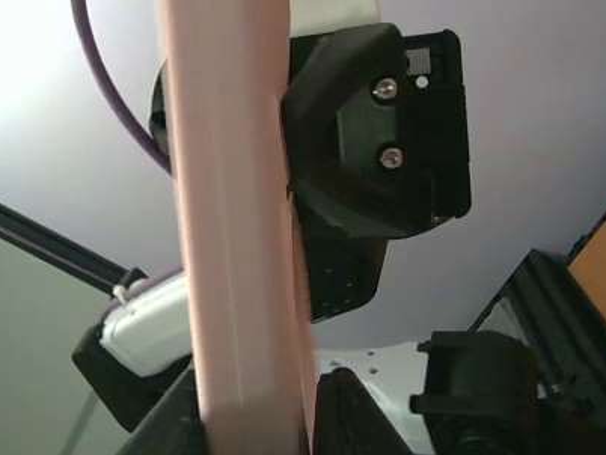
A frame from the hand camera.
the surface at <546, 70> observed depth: 24.7 inches
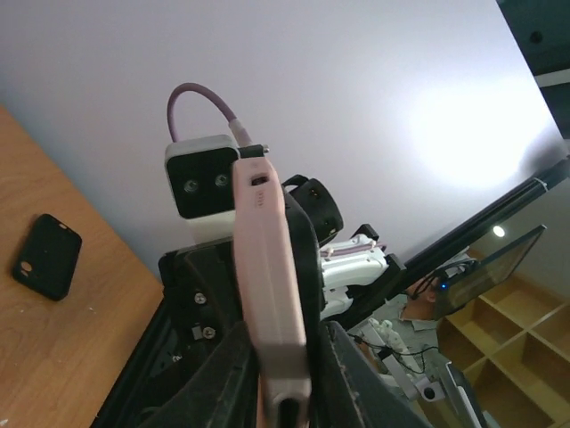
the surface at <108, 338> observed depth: 20.5 inches
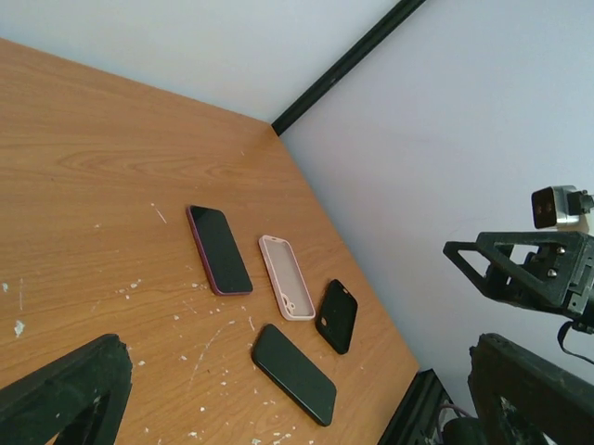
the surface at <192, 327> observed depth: 16.6 inches
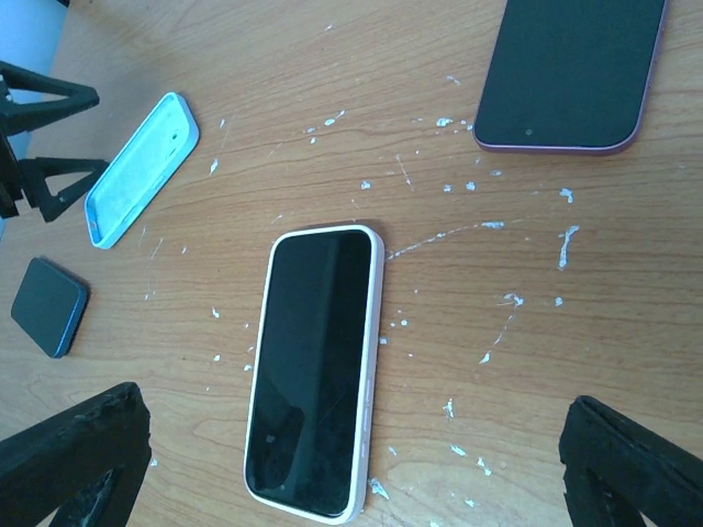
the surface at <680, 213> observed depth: 6.6 inches
